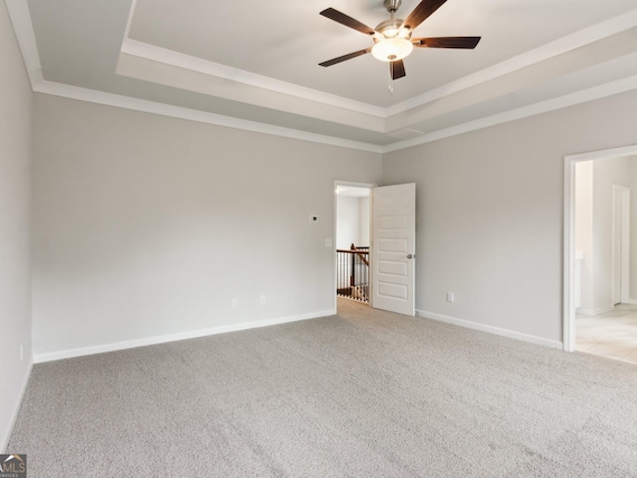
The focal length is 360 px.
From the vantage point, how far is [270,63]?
3817mm

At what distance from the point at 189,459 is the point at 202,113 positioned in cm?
372

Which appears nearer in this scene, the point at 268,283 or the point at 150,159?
the point at 150,159

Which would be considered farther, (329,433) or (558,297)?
(558,297)

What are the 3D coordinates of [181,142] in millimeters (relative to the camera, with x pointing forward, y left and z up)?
(4325, 1643, 1158)

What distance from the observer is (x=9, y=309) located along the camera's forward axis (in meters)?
2.43

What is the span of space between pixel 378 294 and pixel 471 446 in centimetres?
385

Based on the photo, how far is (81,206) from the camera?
12.3 ft

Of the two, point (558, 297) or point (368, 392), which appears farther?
point (558, 297)

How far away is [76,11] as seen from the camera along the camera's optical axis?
2490mm

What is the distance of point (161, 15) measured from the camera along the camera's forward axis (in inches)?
117

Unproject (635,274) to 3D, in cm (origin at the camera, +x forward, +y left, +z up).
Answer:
(652, -564, -64)

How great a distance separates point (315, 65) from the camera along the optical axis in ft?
12.7

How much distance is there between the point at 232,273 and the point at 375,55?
3081 mm

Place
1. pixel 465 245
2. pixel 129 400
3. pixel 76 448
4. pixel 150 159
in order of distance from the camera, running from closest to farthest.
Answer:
pixel 76 448
pixel 129 400
pixel 150 159
pixel 465 245

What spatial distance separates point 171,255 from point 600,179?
6592mm

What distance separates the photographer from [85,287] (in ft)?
12.4

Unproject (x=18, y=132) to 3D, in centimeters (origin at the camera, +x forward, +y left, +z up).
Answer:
(274, 230, 82)

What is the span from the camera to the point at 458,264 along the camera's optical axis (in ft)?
16.7

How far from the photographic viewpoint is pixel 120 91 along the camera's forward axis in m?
3.77

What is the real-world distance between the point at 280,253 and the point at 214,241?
0.99 metres

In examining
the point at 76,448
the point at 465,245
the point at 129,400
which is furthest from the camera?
the point at 465,245

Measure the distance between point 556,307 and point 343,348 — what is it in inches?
95.5
